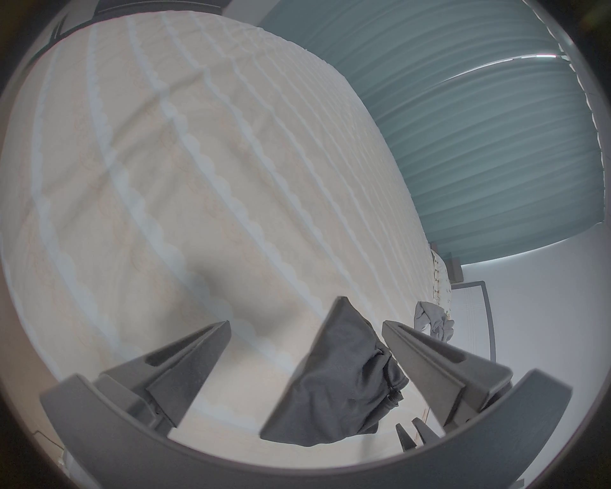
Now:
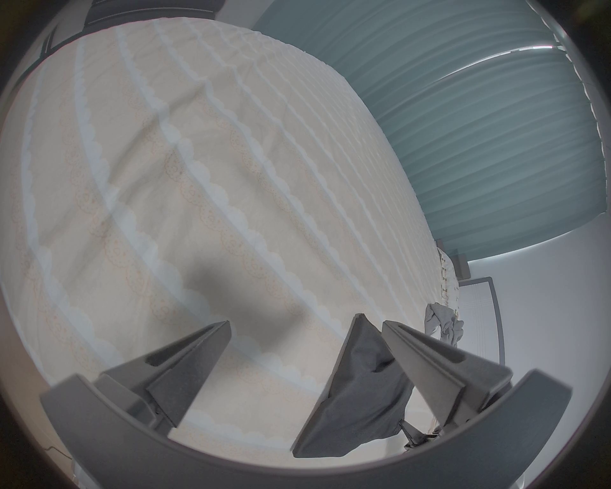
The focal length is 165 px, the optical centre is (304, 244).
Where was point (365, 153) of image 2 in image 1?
[358, 148]
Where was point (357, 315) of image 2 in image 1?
[339, 297]
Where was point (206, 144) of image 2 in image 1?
[200, 121]
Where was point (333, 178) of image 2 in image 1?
[321, 164]
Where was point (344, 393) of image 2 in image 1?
[322, 376]
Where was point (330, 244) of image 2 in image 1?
[313, 223]
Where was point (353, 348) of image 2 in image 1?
[333, 329]
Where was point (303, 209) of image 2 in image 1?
[287, 186]
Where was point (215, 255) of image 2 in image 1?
[196, 216]
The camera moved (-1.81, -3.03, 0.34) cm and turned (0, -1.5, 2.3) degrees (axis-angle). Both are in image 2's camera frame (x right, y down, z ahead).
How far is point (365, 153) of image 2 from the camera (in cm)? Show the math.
Match in image 1: (358, 148)
Lens distortion: too large to triangulate
Depth: about 44.8 cm
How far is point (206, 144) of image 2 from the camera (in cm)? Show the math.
Match in image 1: (200, 121)
Lens distortion: too large to triangulate
Depth: about 13.8 cm
